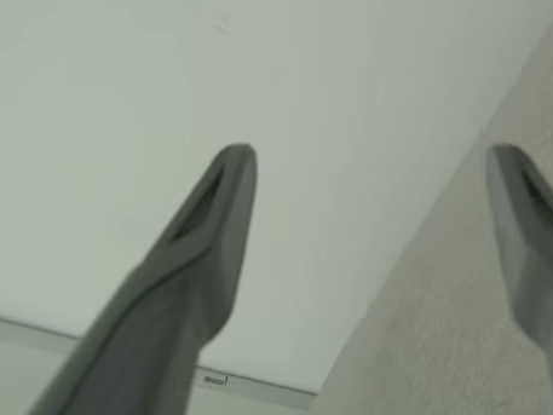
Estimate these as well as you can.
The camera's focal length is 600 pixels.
Pixel <367, 113> is at a depth of 0.662 m.
By my estimate, pixel <316, 18> is 0.595 m from the camera.
Of pixel <252, 372> and pixel <120, 142>, the one with the larger depth is pixel <252, 372>.
Relative to the camera, pixel <180, 166> is deeper than pixel <382, 356> by 0.264 m.
Pixel <375, 99> lies at roughly 0.648 m from the camera.
Straight-line distance, pixel <382, 356> to pixel <180, 166>: 0.382 m.
